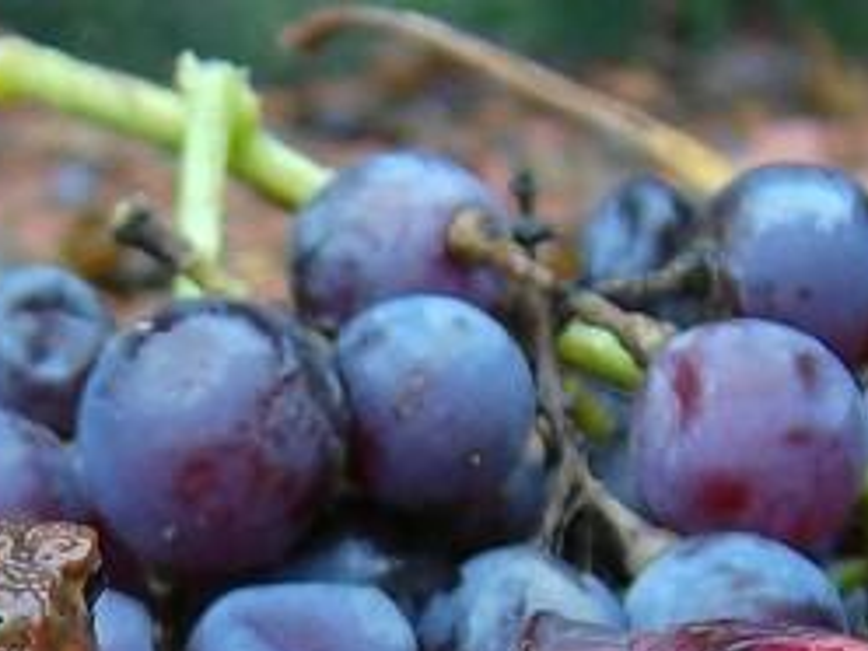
(1) I'm curious how wide the purple grape @ (211, 435) is. (in mm) Roughly is fine.
Solution: 15
(2) Quick check: how far is the grape stem @ (131, 113) from the purple grape @ (211, 435)? (in mm) Roughly is fine.
Solution: 50
(3) Tell me which of the bunch of grapes and the grape stem @ (131, 113) is more distant from the lens.
Solution: grape stem
(4) What is the depth value of the purple grape @ (211, 435)? (in mm) Roughly is fine.
Solution: 171
